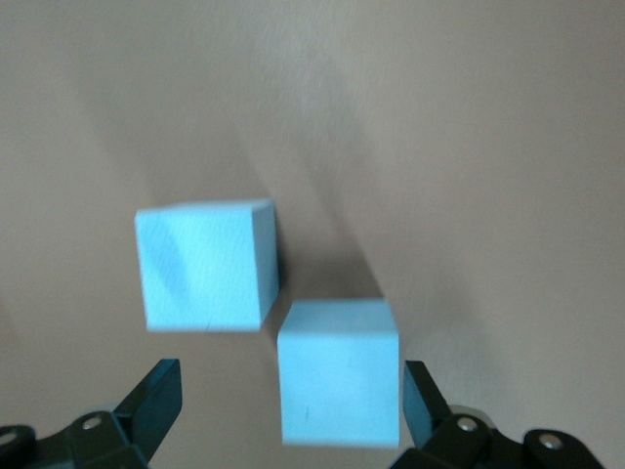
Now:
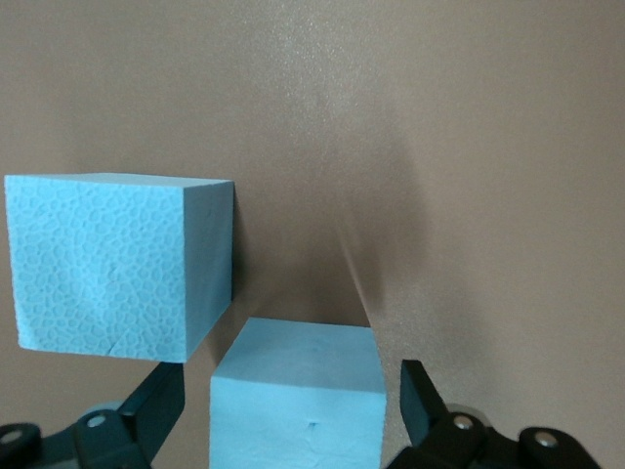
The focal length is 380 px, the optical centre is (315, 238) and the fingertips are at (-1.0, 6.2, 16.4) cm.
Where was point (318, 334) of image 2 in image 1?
[347, 306]
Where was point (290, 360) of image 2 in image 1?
[329, 324]
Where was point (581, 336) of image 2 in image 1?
[546, 289]
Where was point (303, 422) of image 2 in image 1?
[343, 363]
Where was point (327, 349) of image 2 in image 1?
[354, 315]
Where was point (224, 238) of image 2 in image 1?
[271, 244]
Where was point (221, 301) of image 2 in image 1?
[273, 290]
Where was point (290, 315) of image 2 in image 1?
[324, 296]
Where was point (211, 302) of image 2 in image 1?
[268, 290]
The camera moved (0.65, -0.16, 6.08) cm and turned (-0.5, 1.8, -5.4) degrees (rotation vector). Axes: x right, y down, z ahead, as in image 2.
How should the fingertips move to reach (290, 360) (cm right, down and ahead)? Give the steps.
Same point in image 1: (329, 324)
Lens distortion: small
With the camera's turn undone = (329, 324) rotated by (0.5, -1.8, 5.4) degrees = (309, 321)
Disparity in y = 321 - 360 = -39 px
Pixels from centre = 321 - 238 = 83 px
Depth = (focal length × move down - pixels from centre × move ahead) / disparity = (380 × (-0.16) - 83 × 6.08) / (-39) = (-60.8 - 504.64) / (-39) = -565.44 / (-39) = 14.5 cm
Right of the camera = (x - centre x) × depth / focal length = (290 - 315) × 14.5 / 380 = -1.0 cm
Down from the camera = (y - centre y) × depth / focal length = (360 - 238) × 14.5 / 380 = 4.7 cm
From the fingertips = (right, down, depth) - fingertips = (-1.0, 4.7, 14.5) - (-1.0, 6.2, 16.4) = (0.0, -1.5, -1.9) cm
Would closing now pinch that exact spot? maybe
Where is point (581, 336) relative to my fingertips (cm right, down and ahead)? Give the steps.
Same point in image 1: (546, 289)
Lens distortion: small
With the camera's turn undone = (546, 289) rotated by (0.5, -1.8, 5.4) degrees = (524, 305)
Disparity in x = 524 - 581 = -57 px
Pixels from centre = 524 - 315 = 209 px
Depth = (focal length × move right - pixels from centre × move ahead) / disparity = (380 × 0.65 - 209 × 6.08) / (-57) = (247 - 1270.72) / (-57) = -1023.72 / (-57) = 18.0 cm
Right of the camera ≈ 12.8 cm
Down from the camera ≈ 4.7 cm
From the fingertips = (right, down, depth) - fingertips = (12.8, 4.7, 18.0) - (-1.0, 6.2, 16.4) = (13.8, -1.5, 1.6) cm
Would closing now pinch that exact spot? no
